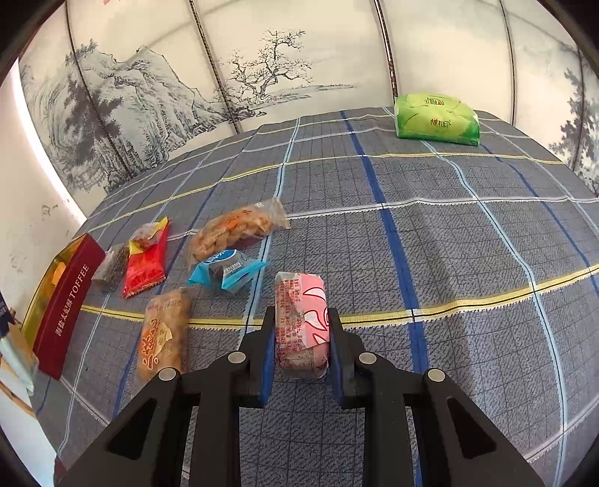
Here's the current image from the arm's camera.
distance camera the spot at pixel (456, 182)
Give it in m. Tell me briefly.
The camera sees the spot at pixel (456, 182) at a depth of 0.196 m.
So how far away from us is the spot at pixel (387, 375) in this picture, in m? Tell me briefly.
In this image, the depth of the spot at pixel (387, 375) is roughly 0.067 m.
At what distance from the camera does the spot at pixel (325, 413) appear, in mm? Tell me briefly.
The range from the camera to the spot at pixel (325, 413) is 96 mm.
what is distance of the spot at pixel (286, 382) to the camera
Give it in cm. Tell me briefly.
The depth of the spot at pixel (286, 382) is 11.3 cm.
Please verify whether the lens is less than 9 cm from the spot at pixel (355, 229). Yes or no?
no
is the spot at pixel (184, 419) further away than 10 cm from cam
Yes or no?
no
